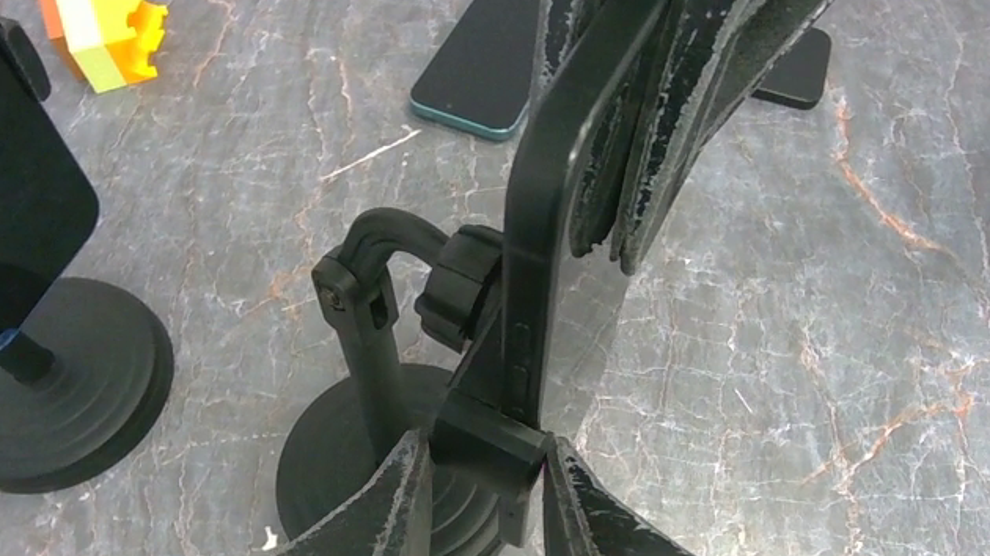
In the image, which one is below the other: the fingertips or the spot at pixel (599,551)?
the spot at pixel (599,551)
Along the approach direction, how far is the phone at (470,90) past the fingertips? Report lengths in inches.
~13 inches
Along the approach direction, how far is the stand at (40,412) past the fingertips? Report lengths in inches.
~4 inches
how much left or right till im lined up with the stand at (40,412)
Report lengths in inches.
9 inches left
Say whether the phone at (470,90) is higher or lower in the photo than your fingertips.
higher
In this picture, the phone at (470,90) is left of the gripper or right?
left
